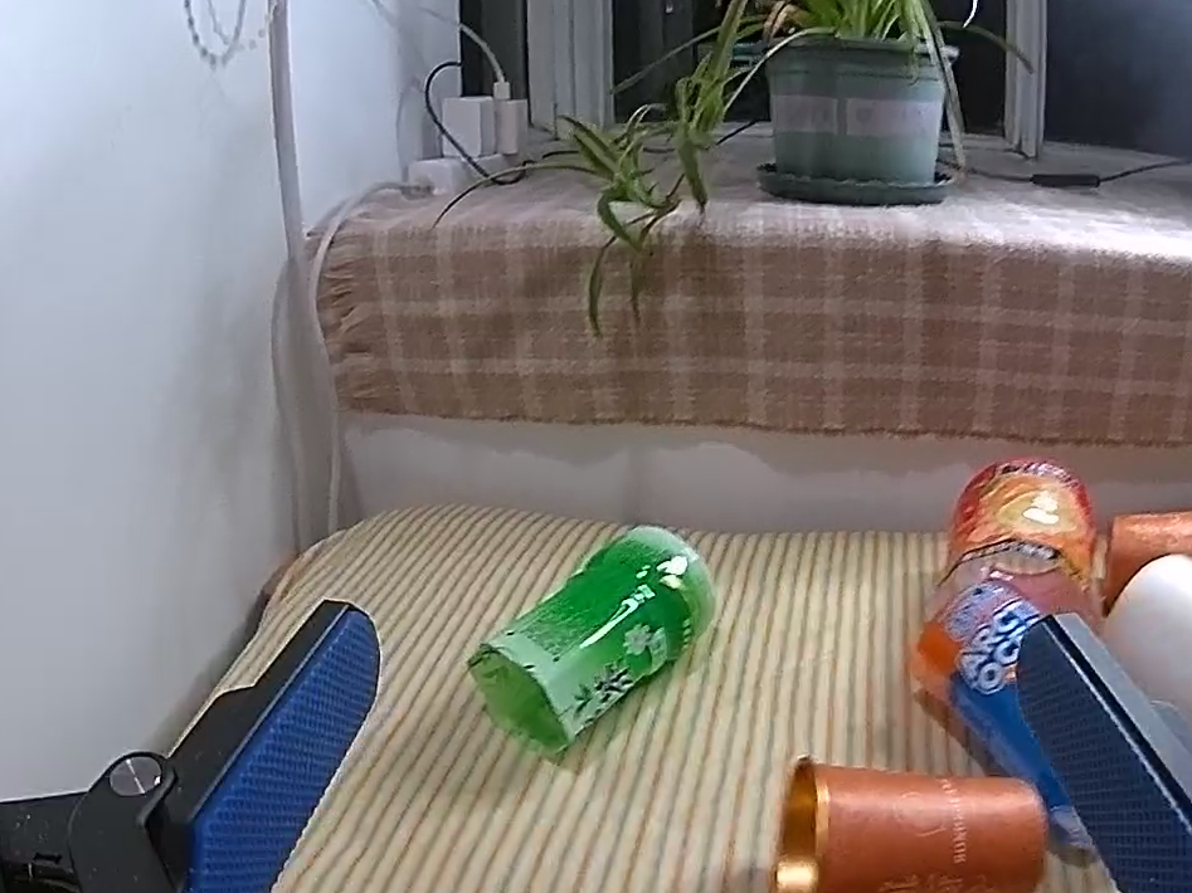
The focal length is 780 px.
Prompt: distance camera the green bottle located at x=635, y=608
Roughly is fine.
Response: Looks like 34 cm.

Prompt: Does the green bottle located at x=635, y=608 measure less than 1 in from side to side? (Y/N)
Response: N.

